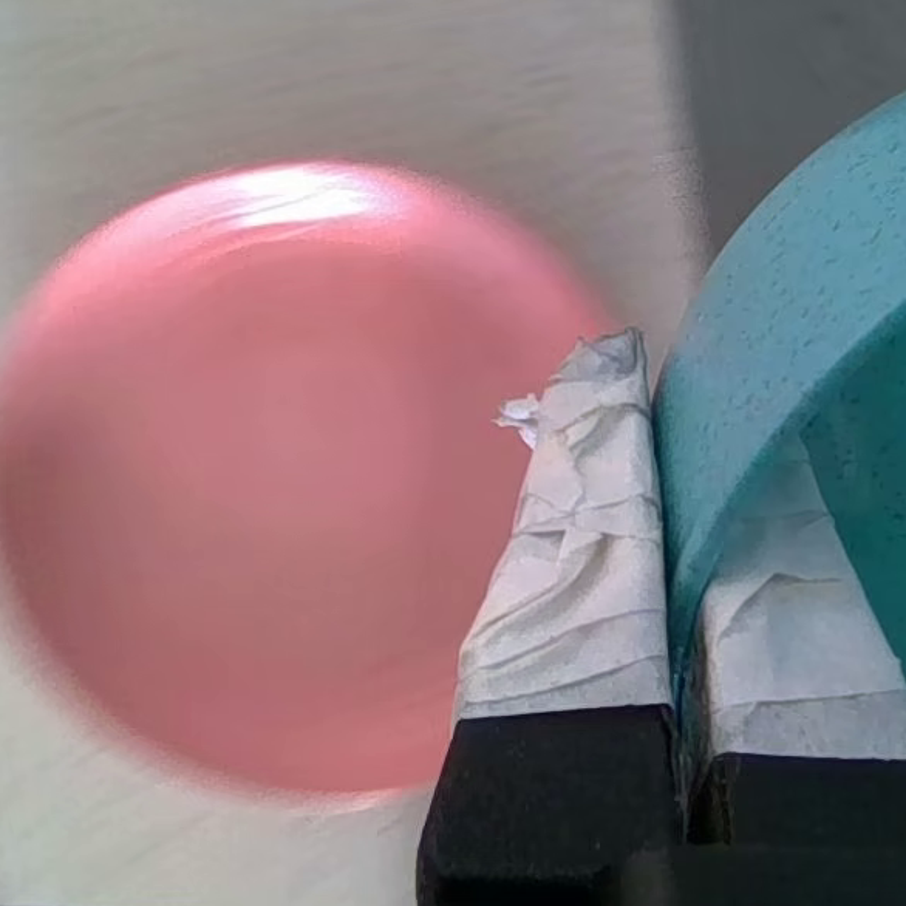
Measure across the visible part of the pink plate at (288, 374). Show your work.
Physical span ≈ 19.4 cm
Edge pixels: (149, 739), (368, 167)
Apparent span = sqrt((368 - 149)^2 + (739 - 167)^2) = 612 px
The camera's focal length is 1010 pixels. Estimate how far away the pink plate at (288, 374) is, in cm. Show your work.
Depth = focal length * physical span / apparent span = 1010 * 19.4 / 612 = 32.0 cm
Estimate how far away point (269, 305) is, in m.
0.31
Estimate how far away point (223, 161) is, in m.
0.30
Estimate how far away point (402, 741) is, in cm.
34.0
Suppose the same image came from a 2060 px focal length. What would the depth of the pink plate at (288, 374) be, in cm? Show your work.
Depth = focal length * physical span / apparent span = 2060 * 19.4 / 612 = 65.3 cm
